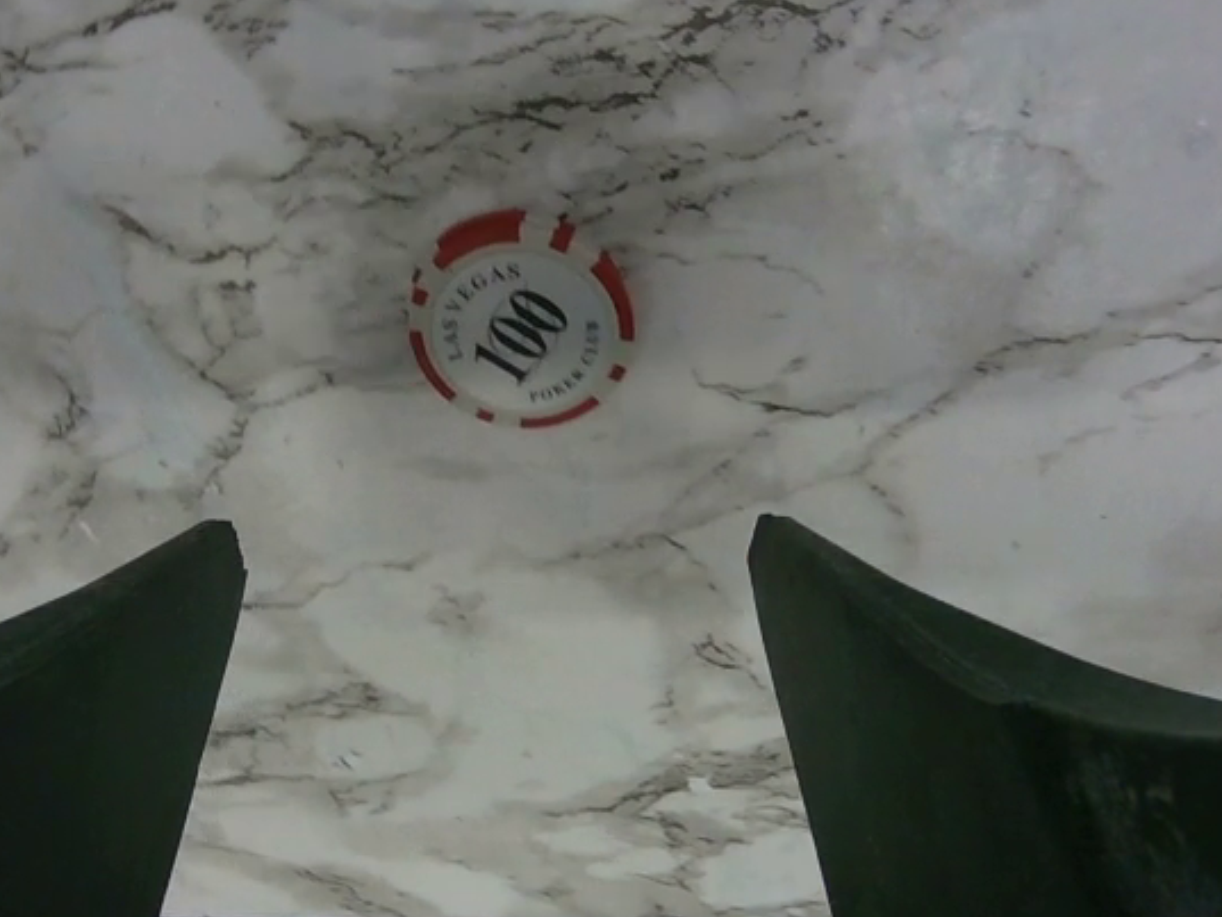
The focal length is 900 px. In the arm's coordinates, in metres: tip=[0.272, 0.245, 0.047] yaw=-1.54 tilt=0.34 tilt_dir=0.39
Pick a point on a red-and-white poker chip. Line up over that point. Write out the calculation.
Red-and-white poker chip: at (522, 326)
Going straight down, the gripper lands at: (522, 431)
Gap right in the picture ≈ 0.001 m
Gap up in the picture ≈ 0.027 m
Picture right, in the arm's axes = (cos(yaw), sin(yaw)) = (cos(-1.54), sin(-1.54)) = (0.031, -1.000)
Picture up, in the arm's axes = (-sin(yaw), cos(yaw)) = (1.000, 0.031)
Move = gap right · picture right + gap up · picture up = 0.001 · (0.031, -1.000) + 0.027 · (1.000, 0.031) = (0.027, 0.000) m
Target = tip + move = (0.272, 0.245) + (0.027, 0.000) = (0.299, 0.245) m
Distance to move = √(0.027² + 0.000²) = 0.027 m
Lined up before moving (within 0.02 m)? 0.027 ≥ 0.02, so no
